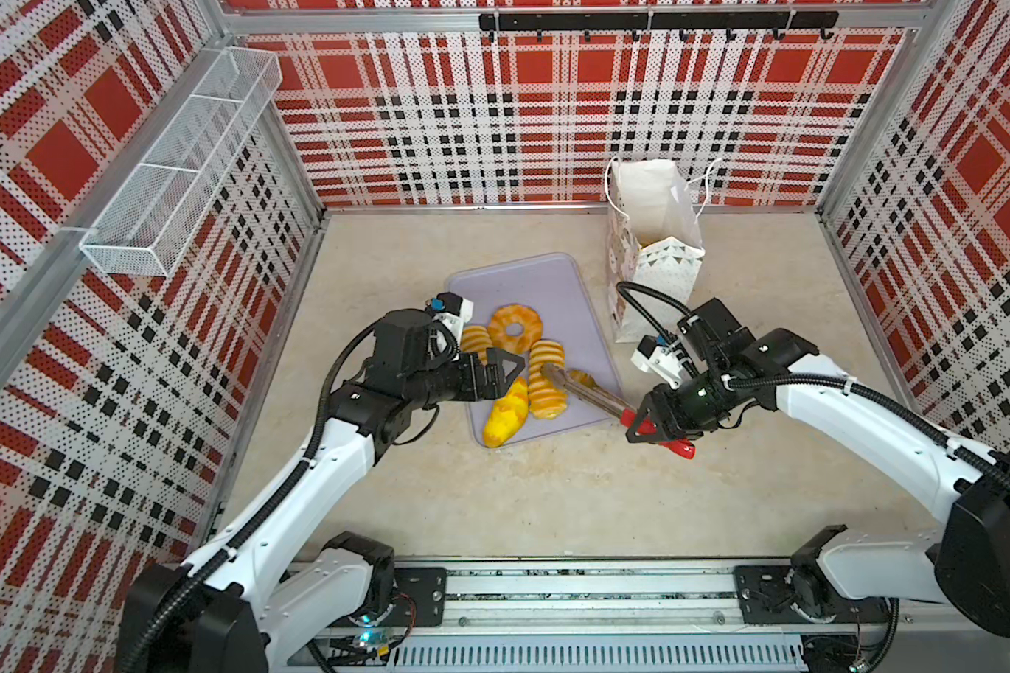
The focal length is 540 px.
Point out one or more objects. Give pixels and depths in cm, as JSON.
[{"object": "yellow twisted bread", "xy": [509, 412], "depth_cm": 88.6}, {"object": "aluminium base rail", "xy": [514, 626], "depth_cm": 73.7}]
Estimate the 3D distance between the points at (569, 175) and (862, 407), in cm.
83.8
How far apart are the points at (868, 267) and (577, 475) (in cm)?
75.2
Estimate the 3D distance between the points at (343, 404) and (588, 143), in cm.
77.4
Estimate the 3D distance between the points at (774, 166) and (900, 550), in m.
0.847
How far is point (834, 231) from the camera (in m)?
1.254
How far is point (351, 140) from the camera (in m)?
1.135
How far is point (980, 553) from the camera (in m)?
0.412
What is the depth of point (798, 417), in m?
0.565
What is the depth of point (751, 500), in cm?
85.3
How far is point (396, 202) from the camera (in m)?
1.280
